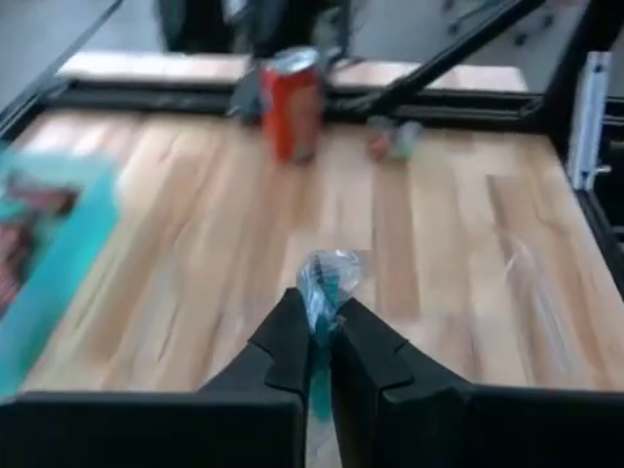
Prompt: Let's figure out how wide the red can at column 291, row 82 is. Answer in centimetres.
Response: Around 6.4 centimetres

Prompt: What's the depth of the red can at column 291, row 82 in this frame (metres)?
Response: Around 0.453 metres

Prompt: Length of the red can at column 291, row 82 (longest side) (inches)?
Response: Around 5.1 inches

